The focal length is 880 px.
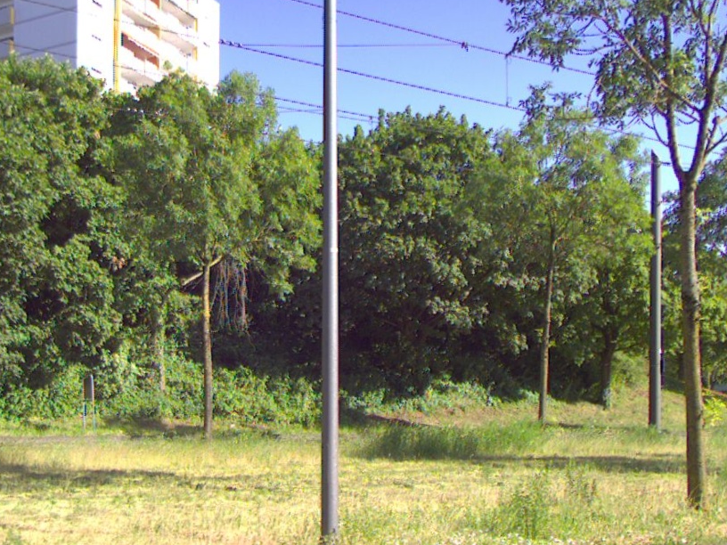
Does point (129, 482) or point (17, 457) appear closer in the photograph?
point (129, 482)

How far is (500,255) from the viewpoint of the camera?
3528 cm

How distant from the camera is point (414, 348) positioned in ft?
128

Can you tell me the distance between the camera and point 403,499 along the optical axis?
365 inches

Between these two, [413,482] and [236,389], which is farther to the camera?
[236,389]

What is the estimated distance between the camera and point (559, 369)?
49326 millimetres

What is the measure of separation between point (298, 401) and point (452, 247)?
997 centimetres

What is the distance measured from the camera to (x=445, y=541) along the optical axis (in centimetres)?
679

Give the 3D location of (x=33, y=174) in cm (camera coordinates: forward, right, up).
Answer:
(2324, -898, 267)

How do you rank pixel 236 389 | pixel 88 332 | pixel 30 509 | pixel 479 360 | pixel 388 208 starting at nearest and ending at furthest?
pixel 30 509, pixel 88 332, pixel 236 389, pixel 388 208, pixel 479 360

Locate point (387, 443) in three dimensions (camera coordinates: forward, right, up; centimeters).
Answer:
(1776, 45, -328)

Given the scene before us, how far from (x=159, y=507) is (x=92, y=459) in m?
5.54

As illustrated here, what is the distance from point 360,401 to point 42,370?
13.5m

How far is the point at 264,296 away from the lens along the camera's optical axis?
3964 cm

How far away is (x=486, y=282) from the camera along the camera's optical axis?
38626 mm

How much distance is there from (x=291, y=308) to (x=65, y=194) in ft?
56.3

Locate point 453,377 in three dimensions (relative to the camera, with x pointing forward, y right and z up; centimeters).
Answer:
(4229, 411, -472)

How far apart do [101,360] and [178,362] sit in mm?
3308

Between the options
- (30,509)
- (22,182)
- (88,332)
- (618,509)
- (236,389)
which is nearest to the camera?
(30,509)

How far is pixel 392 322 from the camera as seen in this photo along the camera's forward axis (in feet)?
145

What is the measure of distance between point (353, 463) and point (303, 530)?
6341 mm

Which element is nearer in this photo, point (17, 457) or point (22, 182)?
point (17, 457)

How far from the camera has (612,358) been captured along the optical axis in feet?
171
